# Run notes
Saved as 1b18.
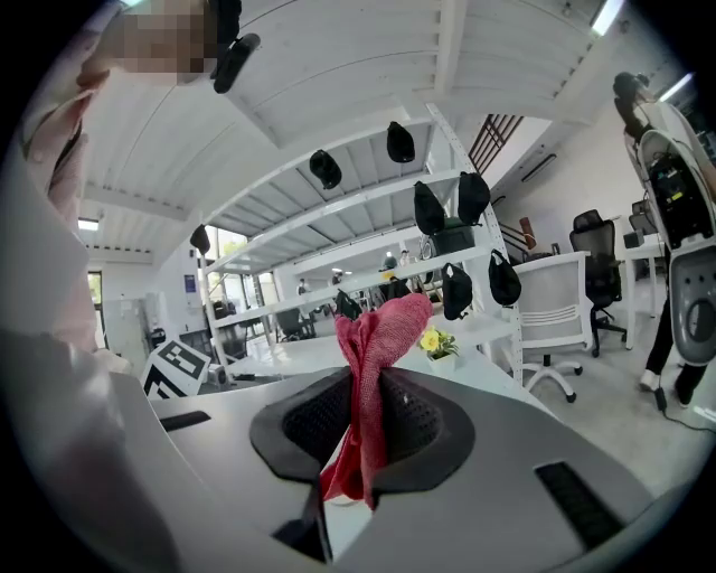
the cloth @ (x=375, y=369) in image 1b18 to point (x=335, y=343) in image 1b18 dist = 1.19m.
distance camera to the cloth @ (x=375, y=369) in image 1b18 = 0.10m.
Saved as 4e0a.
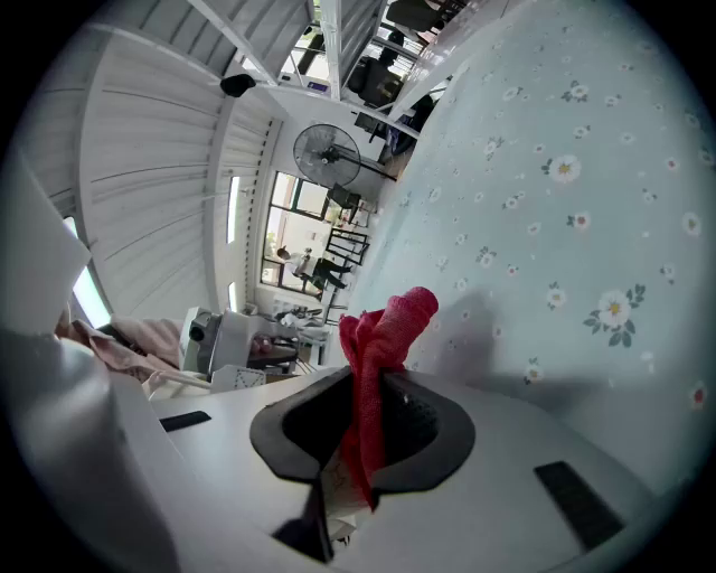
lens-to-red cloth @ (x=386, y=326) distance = 0.10m.
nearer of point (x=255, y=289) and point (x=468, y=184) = Point (x=468, y=184).
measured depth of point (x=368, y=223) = 3.46m.
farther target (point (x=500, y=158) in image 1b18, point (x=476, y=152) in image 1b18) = Point (x=476, y=152) in image 1b18.
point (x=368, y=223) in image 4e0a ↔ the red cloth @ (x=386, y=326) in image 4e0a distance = 3.61m.
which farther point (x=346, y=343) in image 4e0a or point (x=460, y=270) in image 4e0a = Point (x=460, y=270) in image 4e0a.
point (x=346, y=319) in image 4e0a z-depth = 0.11m.
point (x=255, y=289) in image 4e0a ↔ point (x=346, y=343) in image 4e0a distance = 5.17m.
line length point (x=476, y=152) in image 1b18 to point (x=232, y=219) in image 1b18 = 5.53m.
